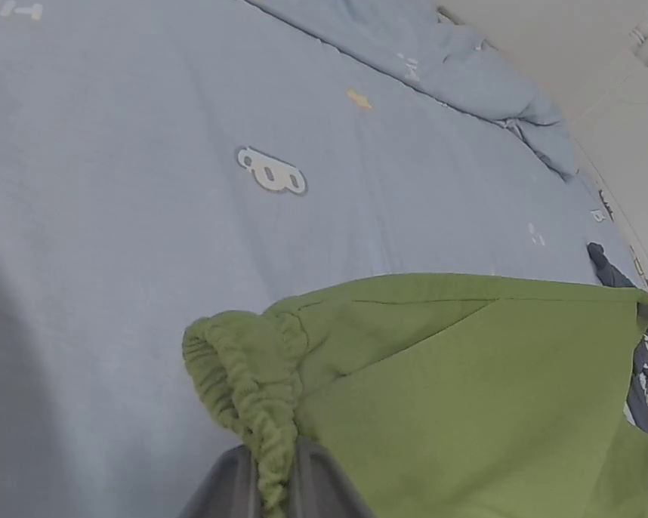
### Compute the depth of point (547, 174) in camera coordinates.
approximately 754mm

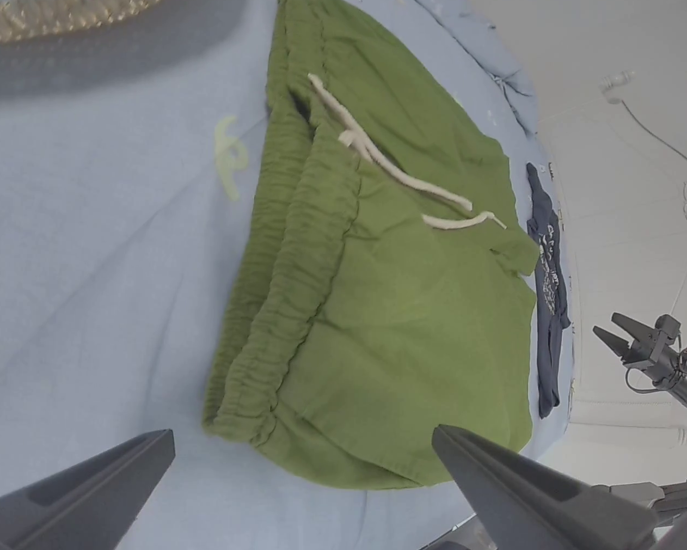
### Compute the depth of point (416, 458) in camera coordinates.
approximately 159mm

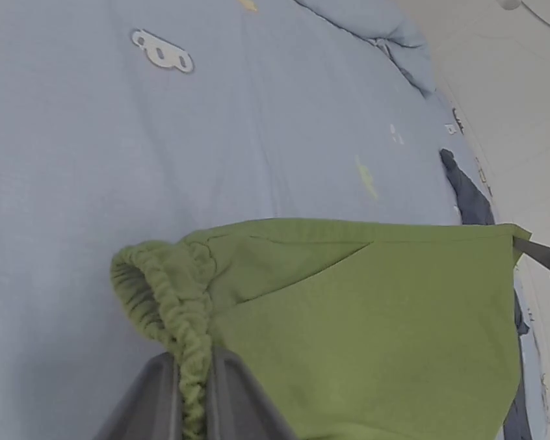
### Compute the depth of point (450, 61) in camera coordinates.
approximately 1156mm

